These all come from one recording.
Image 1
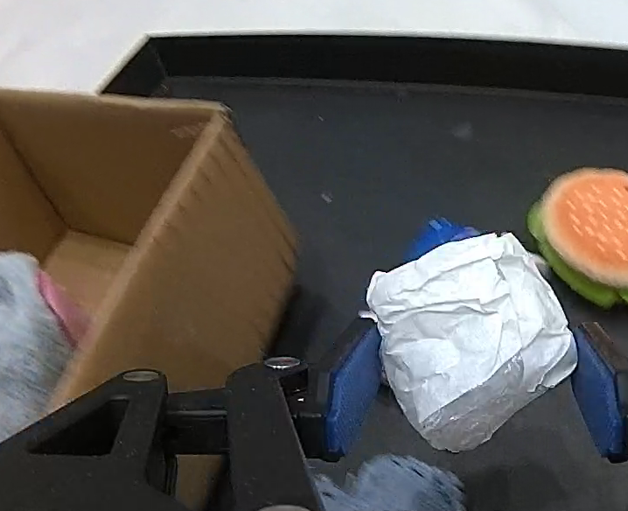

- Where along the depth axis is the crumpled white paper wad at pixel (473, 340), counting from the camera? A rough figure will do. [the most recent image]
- Depth: 12 cm.
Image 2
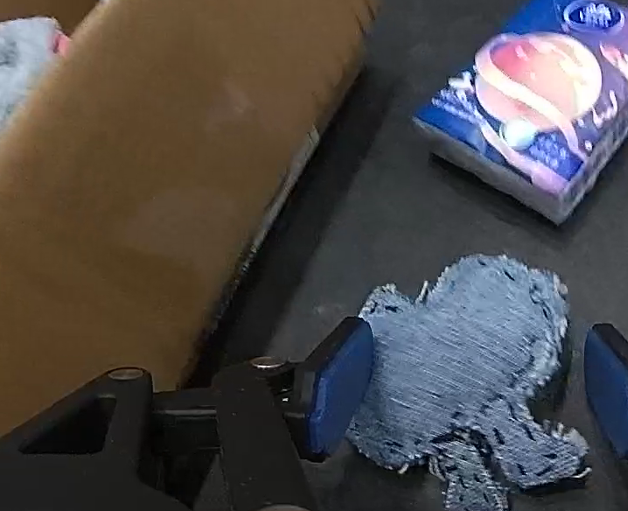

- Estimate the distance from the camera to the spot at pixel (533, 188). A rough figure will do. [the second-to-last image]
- Roughly 30 cm.
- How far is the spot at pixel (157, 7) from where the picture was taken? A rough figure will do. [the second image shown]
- 14 cm from the camera.
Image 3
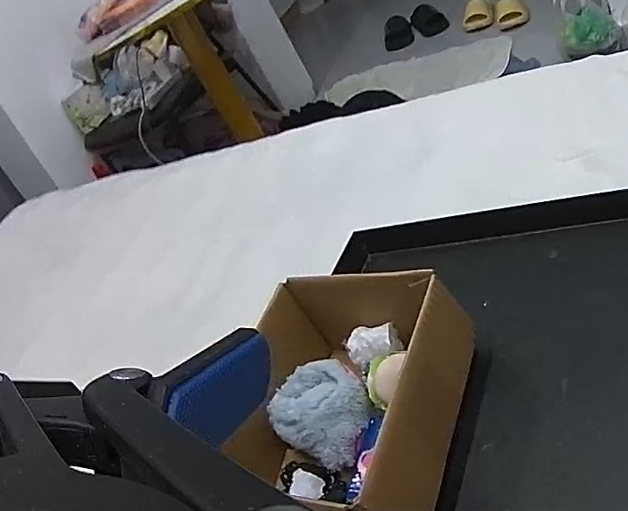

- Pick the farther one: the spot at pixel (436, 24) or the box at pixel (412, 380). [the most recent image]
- The spot at pixel (436, 24), it's more distant.
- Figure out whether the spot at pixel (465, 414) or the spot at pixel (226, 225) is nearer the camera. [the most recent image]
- The spot at pixel (465, 414) sits closer.
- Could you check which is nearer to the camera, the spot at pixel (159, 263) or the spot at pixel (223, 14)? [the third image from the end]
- It looks like the spot at pixel (159, 263) is nearer.
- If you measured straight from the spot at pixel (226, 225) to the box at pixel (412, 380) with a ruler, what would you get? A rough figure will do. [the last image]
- It's about 57 cm.
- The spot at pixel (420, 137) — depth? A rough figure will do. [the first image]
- I'd estimate 33 cm.
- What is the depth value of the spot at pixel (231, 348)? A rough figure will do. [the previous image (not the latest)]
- I'd say 20 cm.
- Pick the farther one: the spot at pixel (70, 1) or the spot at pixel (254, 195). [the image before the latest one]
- That's the spot at pixel (70, 1).
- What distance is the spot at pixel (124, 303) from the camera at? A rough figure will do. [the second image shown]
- It's 15 cm away.
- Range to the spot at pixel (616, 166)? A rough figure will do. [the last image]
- Roughly 63 cm.
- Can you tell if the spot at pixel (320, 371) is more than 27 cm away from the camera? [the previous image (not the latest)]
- no
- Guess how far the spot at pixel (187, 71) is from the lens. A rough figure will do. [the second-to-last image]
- Approximately 15 cm.
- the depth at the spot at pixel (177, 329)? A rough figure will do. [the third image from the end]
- The depth is 21 cm.
